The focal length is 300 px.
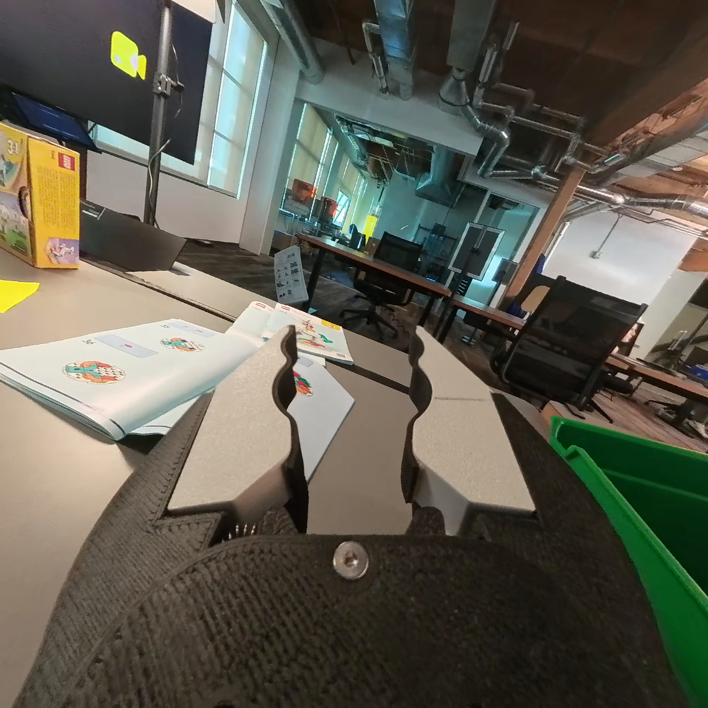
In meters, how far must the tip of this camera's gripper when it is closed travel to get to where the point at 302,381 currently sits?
0.143

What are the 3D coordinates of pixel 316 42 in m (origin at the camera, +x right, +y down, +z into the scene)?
(-0.539, -4.526, 4.318)

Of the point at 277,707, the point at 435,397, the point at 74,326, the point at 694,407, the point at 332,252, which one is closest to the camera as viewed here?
the point at 277,707

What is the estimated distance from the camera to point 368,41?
137.94 inches

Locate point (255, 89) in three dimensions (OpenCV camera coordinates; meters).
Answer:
(-1.439, -3.881, 4.351)

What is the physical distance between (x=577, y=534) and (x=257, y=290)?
336.3 centimetres

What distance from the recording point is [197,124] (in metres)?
1.904

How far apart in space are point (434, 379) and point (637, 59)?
4642 mm

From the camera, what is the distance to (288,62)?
434.5cm

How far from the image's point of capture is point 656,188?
14.596ft

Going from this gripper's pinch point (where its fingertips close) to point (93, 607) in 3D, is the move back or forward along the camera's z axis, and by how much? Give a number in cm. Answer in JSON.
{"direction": "back", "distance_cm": 10.5}

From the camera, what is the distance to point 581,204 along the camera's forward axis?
4855mm

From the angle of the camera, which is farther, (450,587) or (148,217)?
(148,217)

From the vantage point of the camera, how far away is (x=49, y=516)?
137 millimetres

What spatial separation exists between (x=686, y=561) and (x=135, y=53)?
7.971ft

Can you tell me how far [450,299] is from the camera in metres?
1.951

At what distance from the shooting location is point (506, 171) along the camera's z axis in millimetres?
4801

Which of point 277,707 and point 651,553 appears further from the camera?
point 651,553

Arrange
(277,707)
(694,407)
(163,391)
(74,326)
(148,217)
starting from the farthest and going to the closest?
(694,407), (148,217), (74,326), (163,391), (277,707)

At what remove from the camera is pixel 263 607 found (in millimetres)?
45

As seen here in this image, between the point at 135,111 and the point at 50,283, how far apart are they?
74.00 inches

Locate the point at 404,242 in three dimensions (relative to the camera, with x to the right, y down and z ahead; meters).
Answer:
(0.531, -1.167, 3.109)

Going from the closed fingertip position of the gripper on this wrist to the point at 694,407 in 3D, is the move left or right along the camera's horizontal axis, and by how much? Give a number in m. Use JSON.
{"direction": "right", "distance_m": 4.442}

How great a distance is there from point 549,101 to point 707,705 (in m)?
5.480

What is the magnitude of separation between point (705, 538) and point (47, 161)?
0.665 meters

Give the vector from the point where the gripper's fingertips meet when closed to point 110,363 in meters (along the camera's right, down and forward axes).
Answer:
(-0.196, 0.021, 0.086)

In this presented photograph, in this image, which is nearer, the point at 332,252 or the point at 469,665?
the point at 469,665
